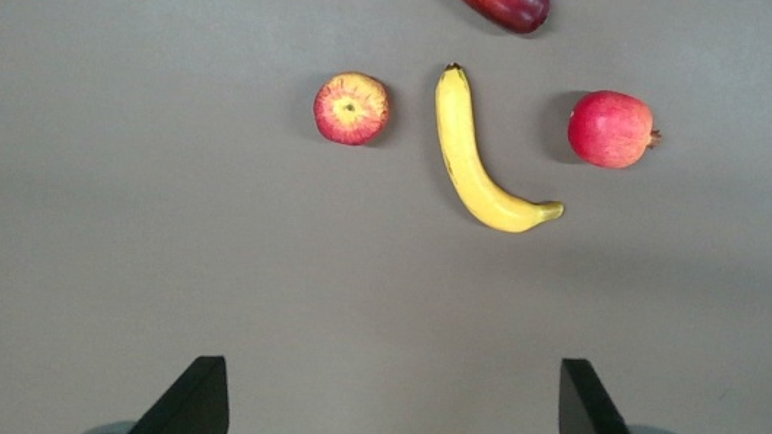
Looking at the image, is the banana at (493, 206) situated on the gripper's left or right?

right

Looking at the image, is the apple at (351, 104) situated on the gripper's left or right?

left

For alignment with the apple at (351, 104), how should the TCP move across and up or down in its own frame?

62 millimetres to the left, 96 millimetres up

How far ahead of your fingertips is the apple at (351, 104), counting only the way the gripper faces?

roughly 374 millimetres

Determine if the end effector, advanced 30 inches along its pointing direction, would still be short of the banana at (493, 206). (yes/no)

no

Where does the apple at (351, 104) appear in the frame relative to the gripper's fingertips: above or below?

above

